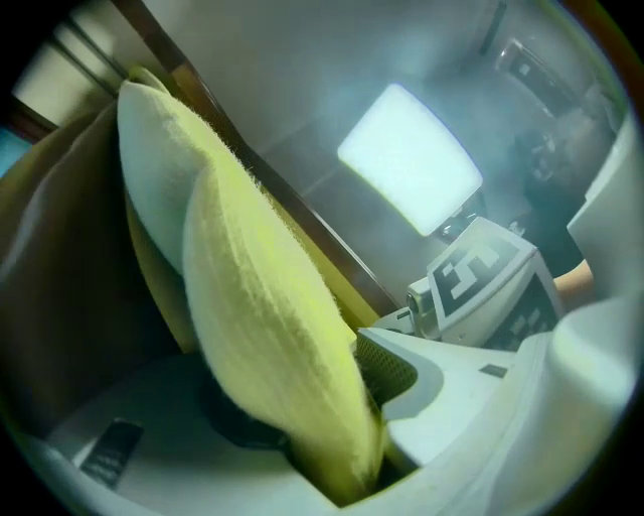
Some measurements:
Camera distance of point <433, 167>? 38.9 centimeters.
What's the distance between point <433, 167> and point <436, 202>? 11.6 centimeters.
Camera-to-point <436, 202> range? 43.3 centimeters.
